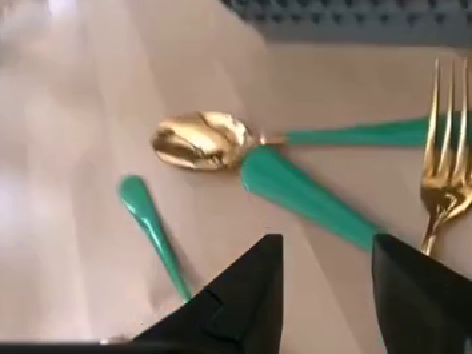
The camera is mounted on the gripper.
Should a gripper that must stay clear of the gold spoon at column 200, row 140 avoid moving right from the gold fork at column 454, row 152, as seen by the camera? Answer: No
After rotating the image a quarter turn to the right, would the gold fork at column 454, row 152 sit below or above the gold spoon at column 200, row 140? Answer: Below
